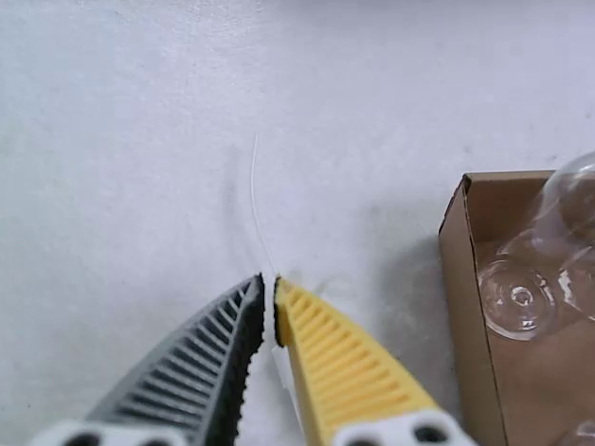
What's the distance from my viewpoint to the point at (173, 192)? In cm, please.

22.6 centimetres

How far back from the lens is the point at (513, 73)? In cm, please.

25.9 centimetres

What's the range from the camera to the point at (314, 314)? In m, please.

0.116 metres

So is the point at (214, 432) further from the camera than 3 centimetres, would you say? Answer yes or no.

Yes

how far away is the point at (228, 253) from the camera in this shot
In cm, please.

20.8 centimetres

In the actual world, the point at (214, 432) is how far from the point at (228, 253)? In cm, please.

13.5 centimetres

